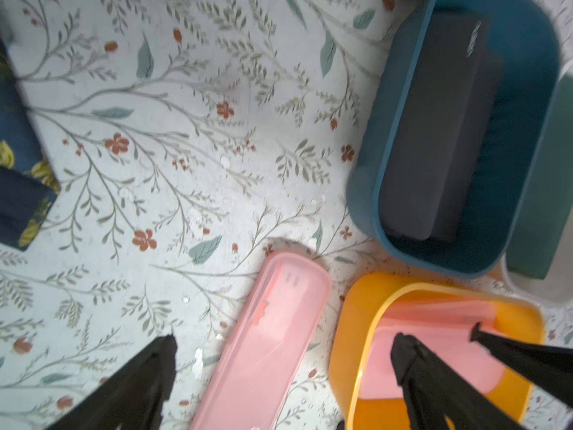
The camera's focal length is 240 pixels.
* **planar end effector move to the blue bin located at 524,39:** 22.6 cm right / 12.3 cm up.
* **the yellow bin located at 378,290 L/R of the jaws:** Right.
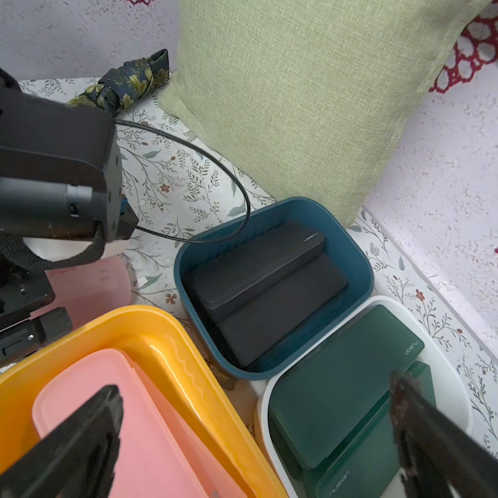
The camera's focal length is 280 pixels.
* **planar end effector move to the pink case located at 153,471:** 8.0 cm left / 15.3 cm down.
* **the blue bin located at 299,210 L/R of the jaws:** Right.
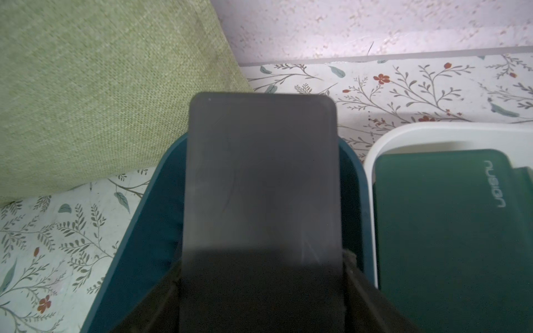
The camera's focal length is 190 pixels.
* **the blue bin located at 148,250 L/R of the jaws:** Left.
